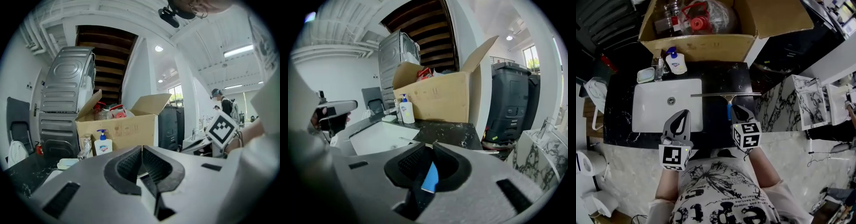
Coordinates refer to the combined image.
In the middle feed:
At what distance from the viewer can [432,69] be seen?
6.508ft

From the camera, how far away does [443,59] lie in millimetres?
1614

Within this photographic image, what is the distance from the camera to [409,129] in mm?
375

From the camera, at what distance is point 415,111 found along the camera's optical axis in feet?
1.531

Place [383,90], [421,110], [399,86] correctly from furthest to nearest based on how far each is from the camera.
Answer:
[383,90] > [399,86] > [421,110]

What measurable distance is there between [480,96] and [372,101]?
2.614 m

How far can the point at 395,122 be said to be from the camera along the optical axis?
467 mm

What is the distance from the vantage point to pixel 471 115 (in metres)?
0.691

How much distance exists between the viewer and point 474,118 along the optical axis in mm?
583

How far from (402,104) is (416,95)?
0.101m

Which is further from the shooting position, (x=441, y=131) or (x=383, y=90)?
(x=383, y=90)

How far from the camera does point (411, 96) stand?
16.39 inches

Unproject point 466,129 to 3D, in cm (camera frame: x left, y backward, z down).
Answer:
(-19.7, -31.0, 9.8)

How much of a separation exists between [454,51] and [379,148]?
2.158 m

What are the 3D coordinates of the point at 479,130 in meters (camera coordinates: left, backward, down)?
(-0.498, -0.543, 0.203)

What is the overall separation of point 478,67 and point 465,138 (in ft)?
1.845
